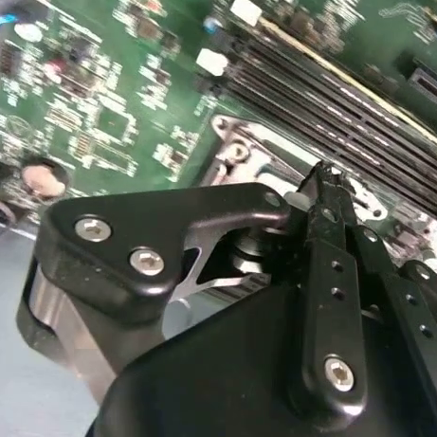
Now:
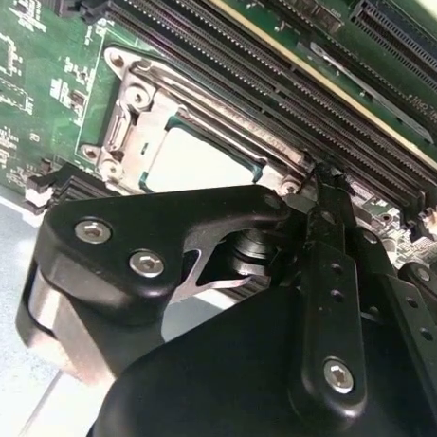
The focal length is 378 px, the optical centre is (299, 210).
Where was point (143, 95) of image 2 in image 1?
[243, 148]
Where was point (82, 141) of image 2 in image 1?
hidden
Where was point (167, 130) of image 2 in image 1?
[257, 176]
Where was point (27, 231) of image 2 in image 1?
hidden
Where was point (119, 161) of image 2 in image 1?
hidden
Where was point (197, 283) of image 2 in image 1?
on the gripper
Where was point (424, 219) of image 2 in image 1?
out of view
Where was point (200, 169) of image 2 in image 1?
hidden
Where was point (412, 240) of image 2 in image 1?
out of view
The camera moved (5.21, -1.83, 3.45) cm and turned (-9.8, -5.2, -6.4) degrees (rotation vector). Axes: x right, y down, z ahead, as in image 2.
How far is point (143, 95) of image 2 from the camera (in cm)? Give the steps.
Match in image 1: (243, 148)
Lens distortion: small
Corrected for the turn = (243, 148) rotated by (9.8, 5.2, 6.4) degrees = (287, 76)
Parallax in x = 287 - 143 = 144 px
Pixels from centre = 287 - 299 = -12 px
Depth = (focal length × move right - pixels from centre × move ahead) / parallax = (378 × 5.21 - (-12) × 3.45) / 144 = (1969.38 - (-41.4)) / 144 = 2010.78 / 144 = 14.0 cm
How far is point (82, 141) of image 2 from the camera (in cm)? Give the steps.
Match in image 1: hidden, so can't triangulate
Depth ≈ 17.0 cm
